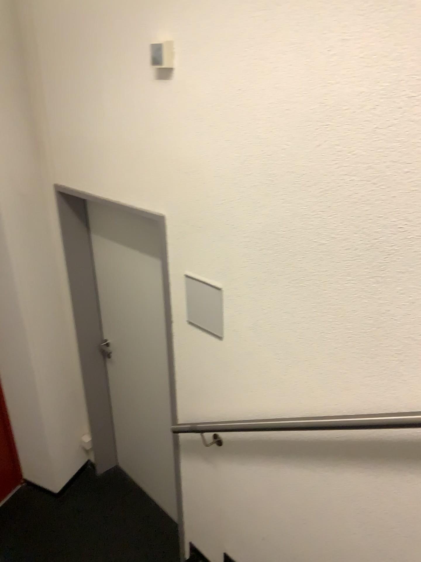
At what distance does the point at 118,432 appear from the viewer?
10.3ft

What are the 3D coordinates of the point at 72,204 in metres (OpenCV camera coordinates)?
(-0.77, -0.39, 2.61)

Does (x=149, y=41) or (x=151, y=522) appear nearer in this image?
(x=149, y=41)

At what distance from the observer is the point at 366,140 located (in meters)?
1.15

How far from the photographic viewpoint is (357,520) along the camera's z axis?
59.6 inches

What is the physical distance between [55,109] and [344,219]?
63.5 inches

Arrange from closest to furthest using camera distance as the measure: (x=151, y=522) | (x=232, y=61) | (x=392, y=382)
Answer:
(x=392, y=382) < (x=232, y=61) < (x=151, y=522)

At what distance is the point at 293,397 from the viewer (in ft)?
5.19

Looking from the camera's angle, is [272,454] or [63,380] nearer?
[272,454]

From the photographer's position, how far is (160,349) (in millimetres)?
2369

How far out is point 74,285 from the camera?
2.76m

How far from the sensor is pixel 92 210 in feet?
8.17

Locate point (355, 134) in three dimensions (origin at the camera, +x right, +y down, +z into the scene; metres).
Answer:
(0.36, -0.35, 1.16)

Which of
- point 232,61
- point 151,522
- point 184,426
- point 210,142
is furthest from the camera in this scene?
point 151,522

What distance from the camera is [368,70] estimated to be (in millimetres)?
1098

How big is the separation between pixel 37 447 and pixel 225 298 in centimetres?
195

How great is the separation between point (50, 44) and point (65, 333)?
1620mm

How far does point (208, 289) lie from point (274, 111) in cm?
69

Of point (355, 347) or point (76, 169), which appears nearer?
point (355, 347)

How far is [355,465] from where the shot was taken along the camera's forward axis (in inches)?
57.7

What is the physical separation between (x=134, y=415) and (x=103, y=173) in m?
1.52

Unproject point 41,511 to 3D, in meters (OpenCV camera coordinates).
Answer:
(-1.07, 1.51, 2.98)

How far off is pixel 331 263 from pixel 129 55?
1.08 meters
